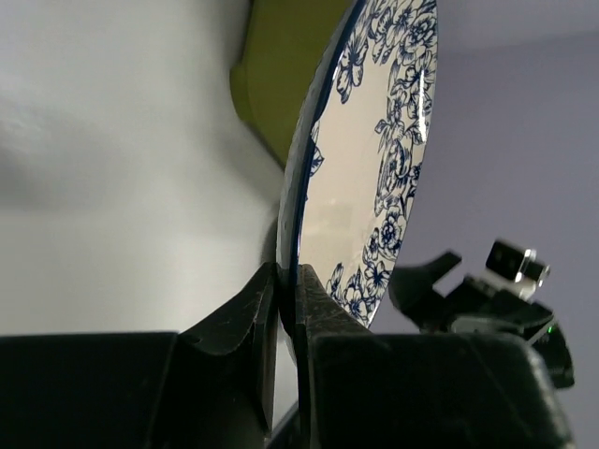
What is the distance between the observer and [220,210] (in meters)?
0.421

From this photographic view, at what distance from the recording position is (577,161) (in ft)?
2.407

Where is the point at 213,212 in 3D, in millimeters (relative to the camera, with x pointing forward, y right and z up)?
(408, -98, 19)

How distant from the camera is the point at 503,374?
31 mm

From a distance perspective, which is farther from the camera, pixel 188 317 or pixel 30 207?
pixel 188 317

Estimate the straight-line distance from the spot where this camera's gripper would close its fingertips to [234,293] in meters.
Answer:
0.319

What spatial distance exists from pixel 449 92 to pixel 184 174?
68.7cm

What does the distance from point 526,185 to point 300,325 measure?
83.6cm

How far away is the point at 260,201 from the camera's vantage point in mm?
523

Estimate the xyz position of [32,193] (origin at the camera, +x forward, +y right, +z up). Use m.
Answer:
(0.218, -0.162, 0.022)

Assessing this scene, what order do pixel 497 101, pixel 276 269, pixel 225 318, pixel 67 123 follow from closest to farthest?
1. pixel 225 318
2. pixel 276 269
3. pixel 67 123
4. pixel 497 101

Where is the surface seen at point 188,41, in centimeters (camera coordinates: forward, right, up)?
(35.9, -11.2, 18.6)

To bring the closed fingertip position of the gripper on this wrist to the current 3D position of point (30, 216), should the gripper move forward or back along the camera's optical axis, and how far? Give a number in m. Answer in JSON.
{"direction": "forward", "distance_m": 0.067}

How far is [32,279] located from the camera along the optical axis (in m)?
0.218

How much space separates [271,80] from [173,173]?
164 mm

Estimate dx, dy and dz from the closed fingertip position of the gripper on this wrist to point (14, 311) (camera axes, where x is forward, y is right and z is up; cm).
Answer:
(6.0, -16.0, -3.1)

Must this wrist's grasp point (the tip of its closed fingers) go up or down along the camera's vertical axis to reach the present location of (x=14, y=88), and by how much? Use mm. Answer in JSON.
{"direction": "up", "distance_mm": 97}

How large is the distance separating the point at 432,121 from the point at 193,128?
630 mm

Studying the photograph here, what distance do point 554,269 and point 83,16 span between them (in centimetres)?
86.5

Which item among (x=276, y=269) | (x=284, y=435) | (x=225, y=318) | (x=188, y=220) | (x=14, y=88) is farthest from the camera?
(x=284, y=435)

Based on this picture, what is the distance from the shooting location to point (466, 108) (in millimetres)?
803

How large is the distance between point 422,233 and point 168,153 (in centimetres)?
64.4

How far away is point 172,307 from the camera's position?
1.121ft

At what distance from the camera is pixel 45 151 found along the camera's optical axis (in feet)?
0.738

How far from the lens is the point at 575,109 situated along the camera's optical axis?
73.5 cm

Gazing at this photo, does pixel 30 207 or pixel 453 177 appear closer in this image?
pixel 30 207

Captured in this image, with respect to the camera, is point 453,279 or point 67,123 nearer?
point 67,123
